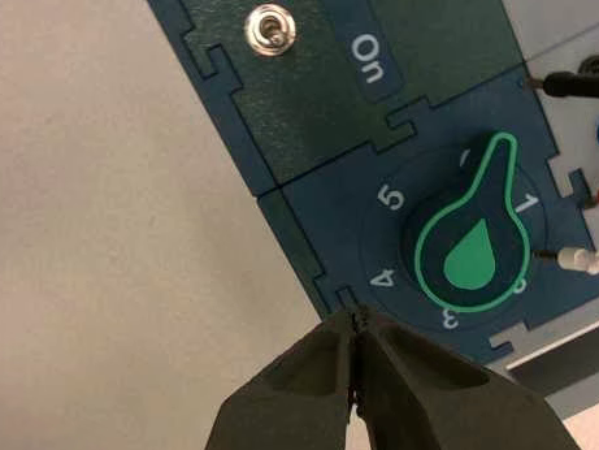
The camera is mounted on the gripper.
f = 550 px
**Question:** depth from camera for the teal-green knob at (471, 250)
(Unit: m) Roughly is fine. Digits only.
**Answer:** 0.19

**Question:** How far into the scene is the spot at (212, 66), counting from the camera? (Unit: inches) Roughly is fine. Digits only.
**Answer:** 8

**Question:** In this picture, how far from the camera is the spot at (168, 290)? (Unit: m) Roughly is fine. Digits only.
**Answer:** 0.30

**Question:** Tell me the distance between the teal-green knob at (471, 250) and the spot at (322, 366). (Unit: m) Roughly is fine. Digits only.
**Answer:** 0.11

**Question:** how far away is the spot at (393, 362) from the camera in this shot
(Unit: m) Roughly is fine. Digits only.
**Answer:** 0.10

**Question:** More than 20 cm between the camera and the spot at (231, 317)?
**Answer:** yes

